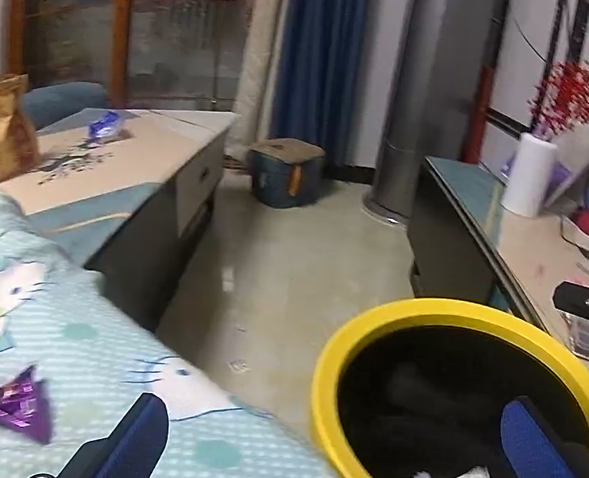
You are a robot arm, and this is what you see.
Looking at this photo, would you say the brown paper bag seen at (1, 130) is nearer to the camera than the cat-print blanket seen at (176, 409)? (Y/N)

N

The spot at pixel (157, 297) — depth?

Approximately 1.033 m

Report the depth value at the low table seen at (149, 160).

Approximately 0.996 m

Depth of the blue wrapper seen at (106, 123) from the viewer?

Approximately 1.133 m

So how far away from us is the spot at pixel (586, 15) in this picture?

Approximately 0.913 m

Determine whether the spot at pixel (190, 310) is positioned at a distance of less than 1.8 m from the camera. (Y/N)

Y

